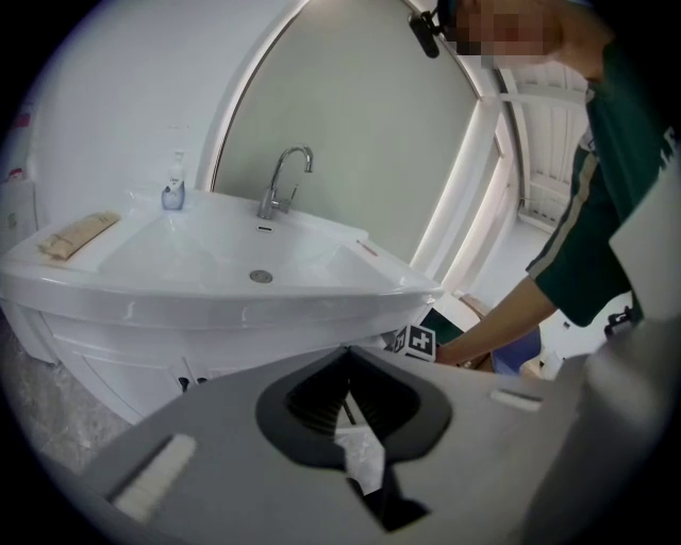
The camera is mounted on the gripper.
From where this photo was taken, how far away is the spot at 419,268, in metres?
~1.419 m
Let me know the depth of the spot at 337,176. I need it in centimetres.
~73.4 cm
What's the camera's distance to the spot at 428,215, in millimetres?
~1255 mm
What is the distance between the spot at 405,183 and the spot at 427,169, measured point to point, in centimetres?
~25.3 cm
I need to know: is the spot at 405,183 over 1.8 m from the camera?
Nope
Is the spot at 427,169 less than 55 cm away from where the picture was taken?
Nope
